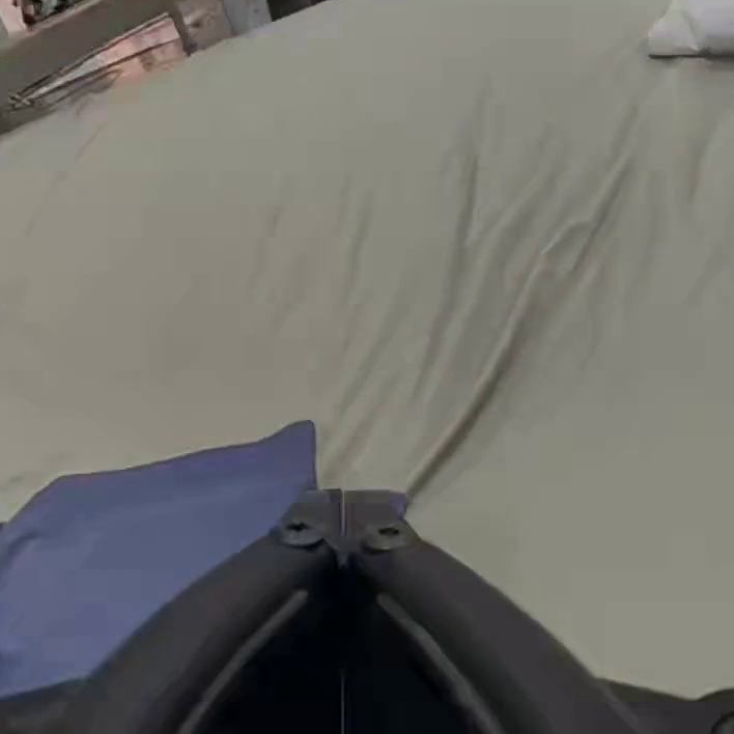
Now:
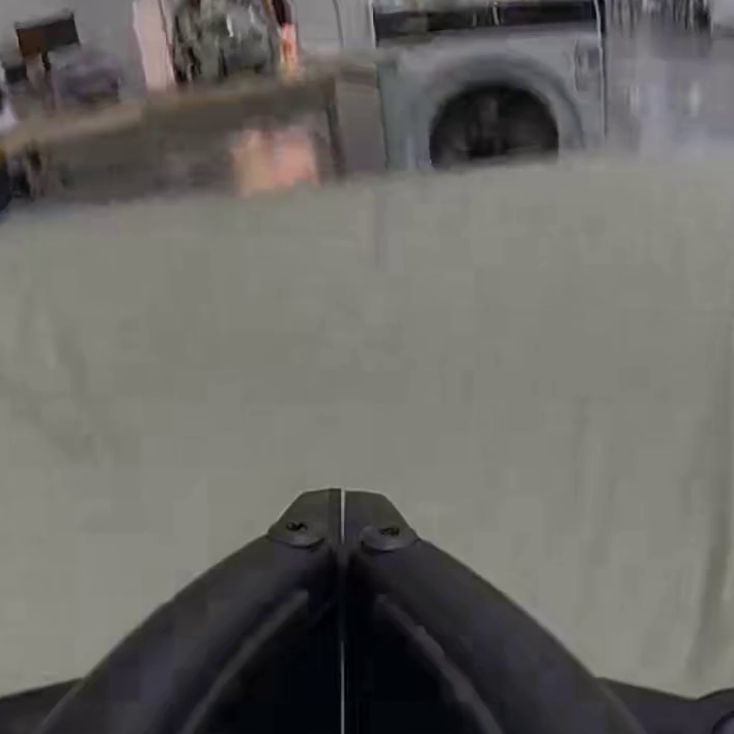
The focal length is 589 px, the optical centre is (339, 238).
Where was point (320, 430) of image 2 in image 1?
[154, 224]
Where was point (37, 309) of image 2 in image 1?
out of view
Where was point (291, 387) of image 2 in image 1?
[133, 205]
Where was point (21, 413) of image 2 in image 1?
out of view
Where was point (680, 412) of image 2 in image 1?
[448, 124]
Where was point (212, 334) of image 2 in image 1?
[72, 195]
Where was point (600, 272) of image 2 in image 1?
[391, 53]
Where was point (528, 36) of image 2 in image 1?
out of view
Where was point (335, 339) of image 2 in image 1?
[167, 163]
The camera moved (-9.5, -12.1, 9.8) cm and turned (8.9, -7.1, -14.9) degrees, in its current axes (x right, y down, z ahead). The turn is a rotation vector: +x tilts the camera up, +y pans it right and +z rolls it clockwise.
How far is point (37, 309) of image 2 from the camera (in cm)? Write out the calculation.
In image 1: out of view, so can't triangulate
Depth ~ 72.1 cm
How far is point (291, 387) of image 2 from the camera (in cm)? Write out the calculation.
In image 1: (133, 205)
Lens distortion: too large to triangulate
Depth ~ 51.9 cm
